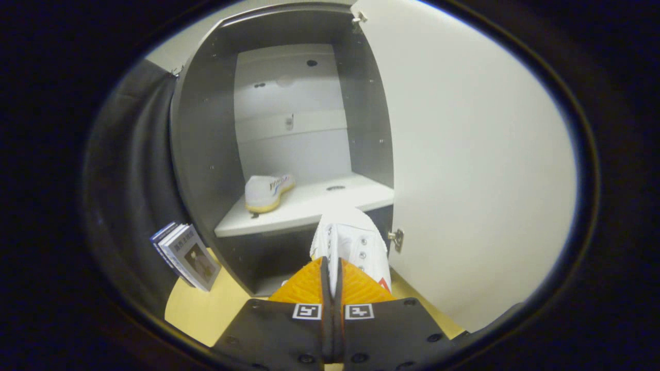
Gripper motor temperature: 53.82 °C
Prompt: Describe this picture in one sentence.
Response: A gripper with orange fingers holds a white item in front of an open cabinet that has a white shoe on its shelf, with some books standing to the left.

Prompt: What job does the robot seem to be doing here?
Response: Putting shoes in a cabinet

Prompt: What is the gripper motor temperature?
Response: 53.82 °C

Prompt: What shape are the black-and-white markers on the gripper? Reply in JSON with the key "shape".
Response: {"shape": "square"}

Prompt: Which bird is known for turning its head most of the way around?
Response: The owl

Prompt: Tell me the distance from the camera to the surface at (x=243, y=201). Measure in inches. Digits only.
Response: 13.9

